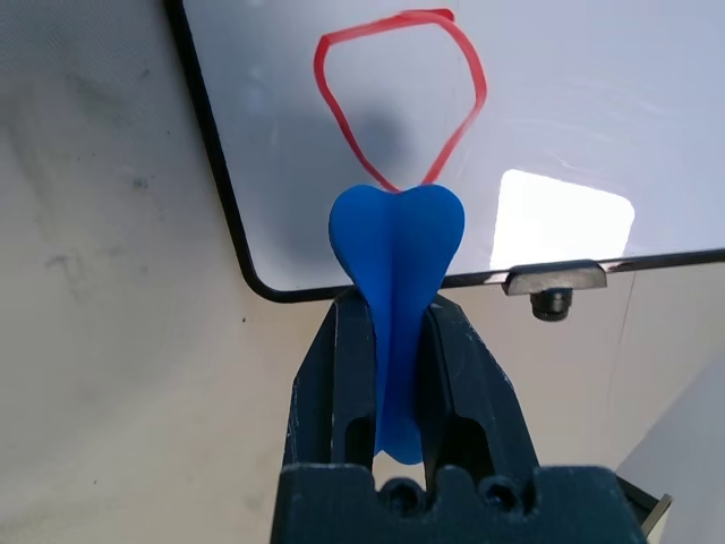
> Is the blue eraser near [395, 244] more distant from the camera than 5 cm?
[A] Yes
[B] No
[A] Yes
> Is the point at [440, 261] more distant from the camera than 30 cm?
[A] No
[B] Yes
[A] No
> Is the point at [446, 445] more distant from the camera than 3.8 cm?
[A] Yes
[B] No
[A] Yes
> Is the point at [434, 201] more distant from the camera than 5 cm?
[A] No
[B] Yes
[B] Yes
> Is the point at [476, 495] more distant from the camera than 2.9 cm?
[A] Yes
[B] No
[A] Yes
> Is the point at [465, 35] more distant from the camera than 31 cm?
[A] Yes
[B] No
[B] No
> depth of the point at [330, 354]
[A] 9.0 cm
[B] 4.7 cm
[C] 2.4 cm
[D] 17.4 cm
[A] 9.0 cm
